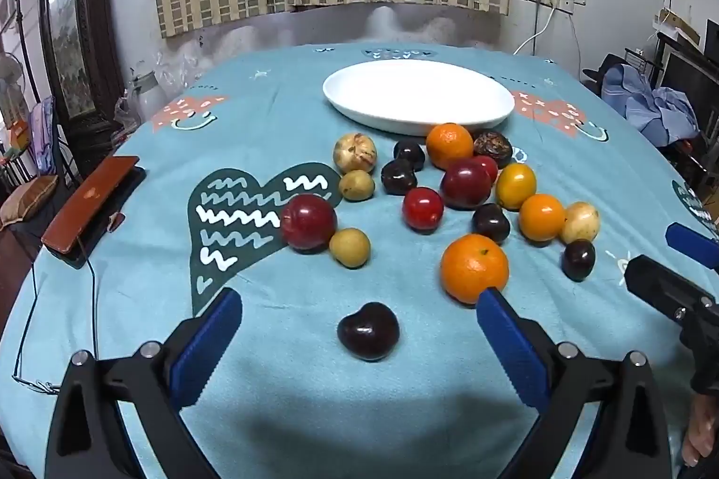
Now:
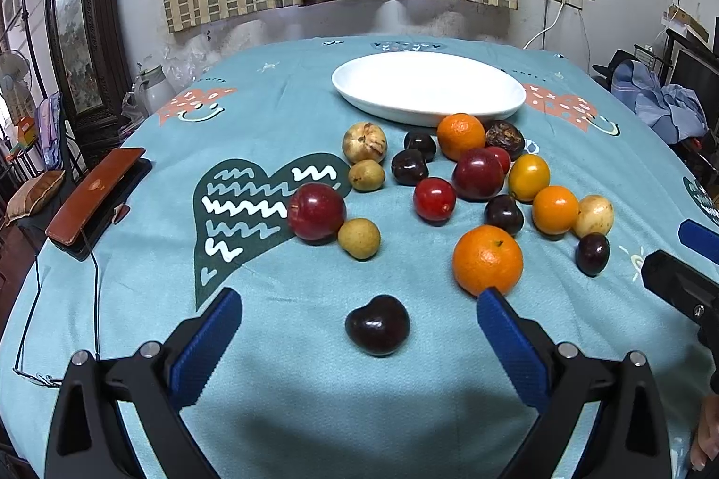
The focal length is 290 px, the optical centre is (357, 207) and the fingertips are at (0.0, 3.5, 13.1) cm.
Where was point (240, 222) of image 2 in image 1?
[234, 232]
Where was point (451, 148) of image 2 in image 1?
[439, 157]
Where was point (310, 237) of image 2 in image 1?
[302, 247]
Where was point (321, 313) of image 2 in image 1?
[313, 320]
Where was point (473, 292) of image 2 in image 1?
[461, 298]
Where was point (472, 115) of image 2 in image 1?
[461, 125]
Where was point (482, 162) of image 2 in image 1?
[469, 171]
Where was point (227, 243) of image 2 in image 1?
[222, 252]
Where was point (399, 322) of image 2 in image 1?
[389, 328]
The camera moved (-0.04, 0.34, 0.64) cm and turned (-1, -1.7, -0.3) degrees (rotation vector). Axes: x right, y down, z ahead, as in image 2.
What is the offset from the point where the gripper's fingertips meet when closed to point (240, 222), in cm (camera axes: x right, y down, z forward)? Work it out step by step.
In image 1: (234, 232)
Lens distortion: small
Corrected for the turn = (234, 232) rotated by (1, 1.7, 0.3) degrees = (244, 226)
Shift in x = 244 - 240 = 4 px, too small to triangulate
Estimated depth ≈ 20.8 cm
Right of the camera ≈ -8.9 cm
Down from the camera ≈ 1.2 cm
Offset = (right, down, depth) - fingertips = (-8.9, 1.2, 20.8) - (0.0, 3.5, 13.1) = (-8.9, -2.3, 7.7) cm
Between the fingers? no
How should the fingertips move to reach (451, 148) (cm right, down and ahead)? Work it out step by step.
In image 1: (439, 157)
Lens distortion: small
Corrected for the turn = (439, 157) rotated by (1, 1.7, 0.3) degrees = (449, 152)
Shift in y = 152 - 148 = 4 px, too small to triangulate
Estimated depth ≈ 24.1 cm
Right of the camera ≈ 8.2 cm
Down from the camera ≈ -5.1 cm
Offset = (right, down, depth) - fingertips = (8.2, -5.1, 24.1) - (0.0, 3.5, 13.1) = (8.2, -8.6, 11.0) cm
Between the fingers? no
